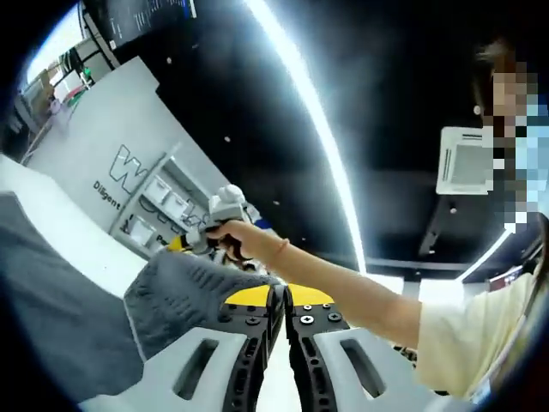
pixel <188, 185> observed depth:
2.48 m
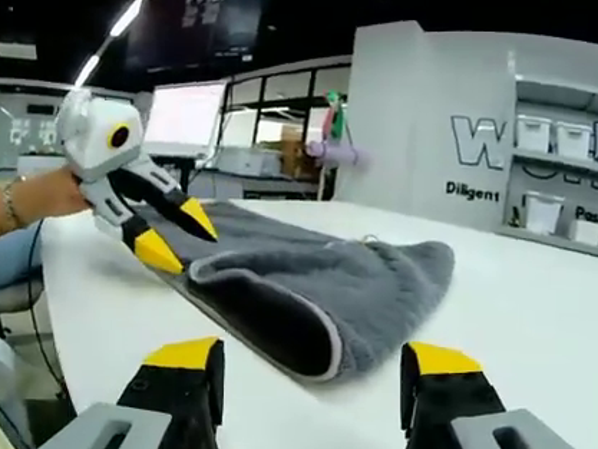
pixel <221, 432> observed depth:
0.11 m
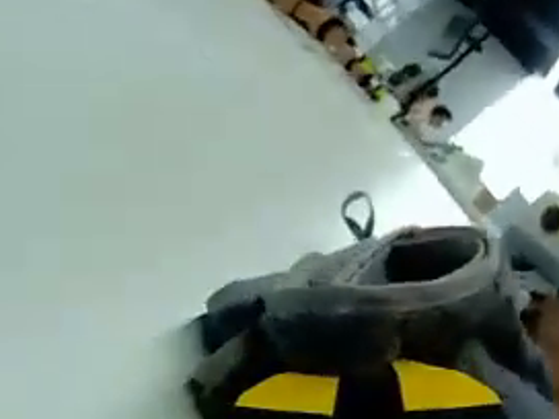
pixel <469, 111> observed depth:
5.41 m
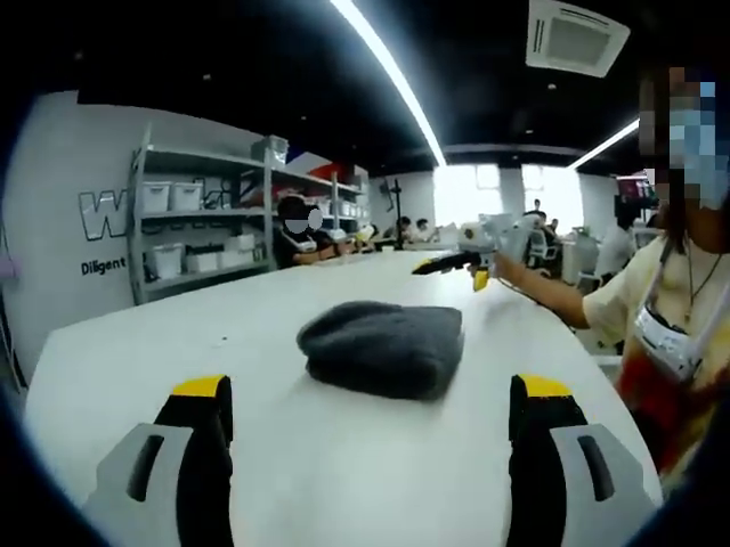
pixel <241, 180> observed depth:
2.74 m
